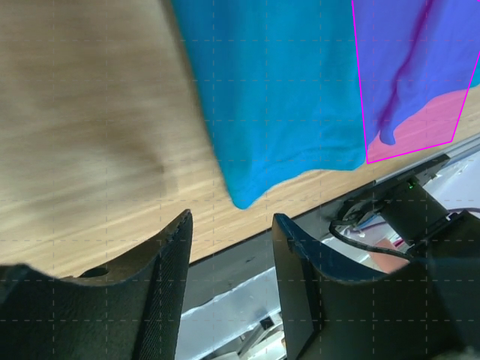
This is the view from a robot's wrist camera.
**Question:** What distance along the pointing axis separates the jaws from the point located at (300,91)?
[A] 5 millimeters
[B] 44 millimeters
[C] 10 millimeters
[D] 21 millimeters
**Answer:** [B]

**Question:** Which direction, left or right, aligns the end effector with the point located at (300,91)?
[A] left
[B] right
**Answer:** [B]

